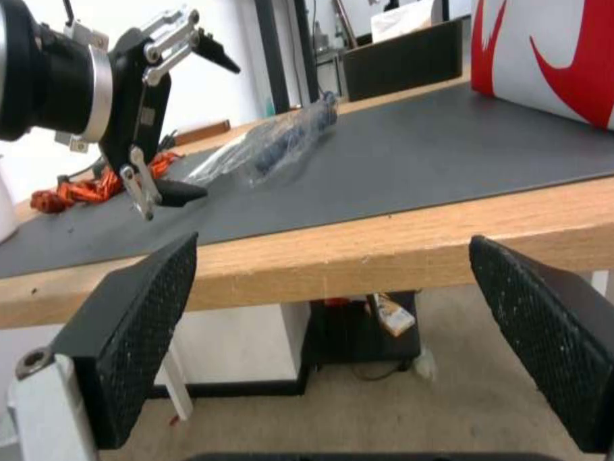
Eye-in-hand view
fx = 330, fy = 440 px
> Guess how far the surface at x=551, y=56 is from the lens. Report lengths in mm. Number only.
280
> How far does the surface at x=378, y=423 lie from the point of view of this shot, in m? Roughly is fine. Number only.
1.02
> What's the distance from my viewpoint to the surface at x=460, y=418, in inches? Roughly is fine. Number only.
38
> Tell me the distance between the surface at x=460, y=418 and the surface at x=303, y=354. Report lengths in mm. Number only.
556
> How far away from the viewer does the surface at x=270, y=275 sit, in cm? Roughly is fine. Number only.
22
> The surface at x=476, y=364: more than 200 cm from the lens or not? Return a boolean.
False
